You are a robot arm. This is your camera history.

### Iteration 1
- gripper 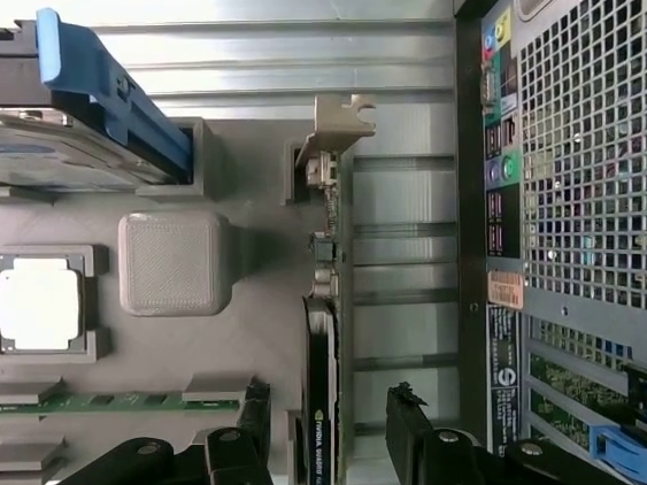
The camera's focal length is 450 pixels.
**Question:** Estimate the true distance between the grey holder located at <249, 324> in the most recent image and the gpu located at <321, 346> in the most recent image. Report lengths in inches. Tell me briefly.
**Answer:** Somewhere around 3.3 inches.


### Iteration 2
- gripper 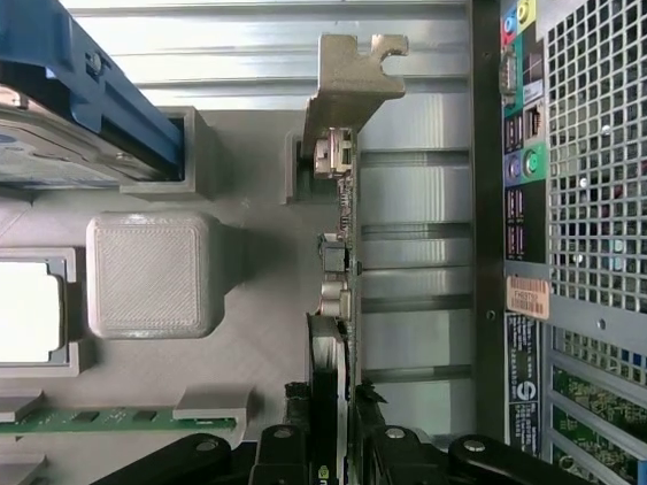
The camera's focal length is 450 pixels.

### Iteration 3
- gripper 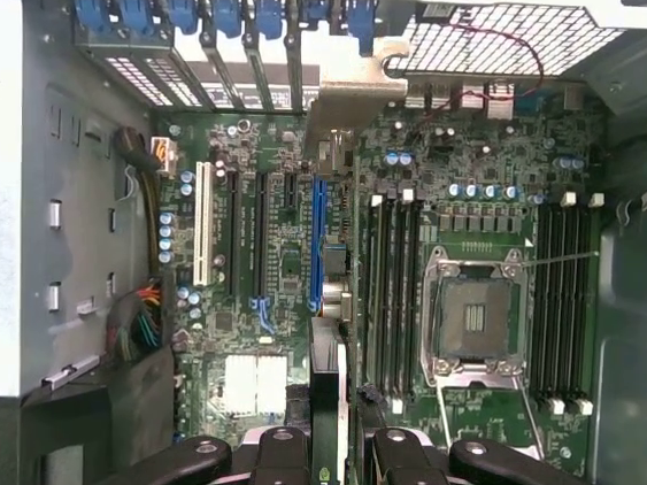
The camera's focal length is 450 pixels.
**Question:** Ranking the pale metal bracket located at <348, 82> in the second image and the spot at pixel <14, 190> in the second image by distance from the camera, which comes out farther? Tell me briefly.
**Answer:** The spot at pixel <14, 190> in the second image, I'd say.

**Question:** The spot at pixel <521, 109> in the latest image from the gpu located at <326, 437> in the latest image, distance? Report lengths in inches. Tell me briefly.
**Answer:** ~11.4 inches

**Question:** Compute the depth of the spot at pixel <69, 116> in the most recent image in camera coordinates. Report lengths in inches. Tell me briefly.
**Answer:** 8.5 inches or so.

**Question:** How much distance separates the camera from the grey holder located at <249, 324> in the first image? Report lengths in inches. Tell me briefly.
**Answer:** Depth: 10.2 inches.

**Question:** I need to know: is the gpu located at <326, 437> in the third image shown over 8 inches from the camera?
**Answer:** No.

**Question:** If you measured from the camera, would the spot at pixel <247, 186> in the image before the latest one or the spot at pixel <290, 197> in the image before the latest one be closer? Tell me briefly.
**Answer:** the spot at pixel <290, 197> in the image before the latest one

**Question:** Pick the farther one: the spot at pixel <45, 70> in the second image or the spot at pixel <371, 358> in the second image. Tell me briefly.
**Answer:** The spot at pixel <371, 358> in the second image is farther.

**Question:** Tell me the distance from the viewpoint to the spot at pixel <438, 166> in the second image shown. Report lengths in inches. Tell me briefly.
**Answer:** Maybe 9.9 inches.

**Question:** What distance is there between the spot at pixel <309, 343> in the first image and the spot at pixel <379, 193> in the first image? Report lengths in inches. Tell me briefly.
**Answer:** Looks like 4.6 inches.

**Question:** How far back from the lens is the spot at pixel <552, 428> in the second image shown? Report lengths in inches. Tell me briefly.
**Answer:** I'd estimate 9.1 inches.

